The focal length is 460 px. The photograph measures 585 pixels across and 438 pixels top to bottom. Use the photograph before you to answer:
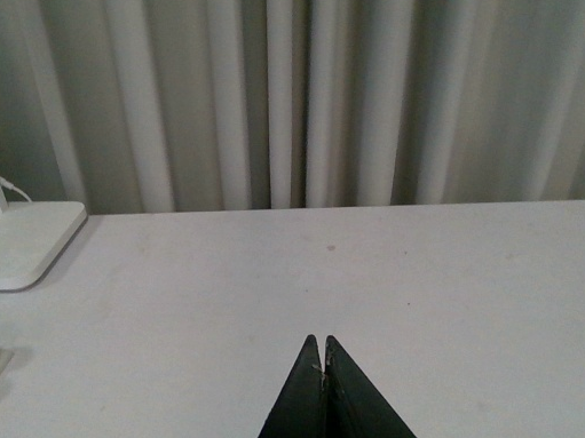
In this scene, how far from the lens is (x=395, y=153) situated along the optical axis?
1.858ft

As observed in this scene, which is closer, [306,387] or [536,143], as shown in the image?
[306,387]

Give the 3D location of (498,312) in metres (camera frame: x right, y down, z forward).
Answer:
(0.175, 0.080, 0.390)

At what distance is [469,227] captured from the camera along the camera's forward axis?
1.735 ft

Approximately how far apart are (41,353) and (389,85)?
17.06 inches

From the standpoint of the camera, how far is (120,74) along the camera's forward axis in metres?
0.51

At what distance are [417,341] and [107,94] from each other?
442 mm

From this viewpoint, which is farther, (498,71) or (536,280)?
(498,71)

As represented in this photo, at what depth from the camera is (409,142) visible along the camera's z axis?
581 millimetres

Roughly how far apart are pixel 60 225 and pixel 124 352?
0.21m

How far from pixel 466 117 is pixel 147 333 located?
1.436ft

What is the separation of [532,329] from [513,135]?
31.1 centimetres

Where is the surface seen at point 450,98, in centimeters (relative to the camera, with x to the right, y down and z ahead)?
(17.7, -13.5, 52.8)

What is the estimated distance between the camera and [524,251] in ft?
1.58

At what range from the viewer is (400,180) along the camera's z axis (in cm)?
60.1

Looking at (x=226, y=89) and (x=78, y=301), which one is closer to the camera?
(x=78, y=301)

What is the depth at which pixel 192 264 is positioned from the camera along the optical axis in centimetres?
45.2

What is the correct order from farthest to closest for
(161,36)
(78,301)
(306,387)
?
(161,36) → (78,301) → (306,387)

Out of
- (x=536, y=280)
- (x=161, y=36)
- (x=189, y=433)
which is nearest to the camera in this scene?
(x=189, y=433)

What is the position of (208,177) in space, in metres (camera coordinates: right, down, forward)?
(-0.112, -0.054, 0.607)

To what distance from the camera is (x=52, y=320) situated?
37.2cm

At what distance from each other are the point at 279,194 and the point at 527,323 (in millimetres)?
311

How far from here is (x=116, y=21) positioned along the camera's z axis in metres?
0.48
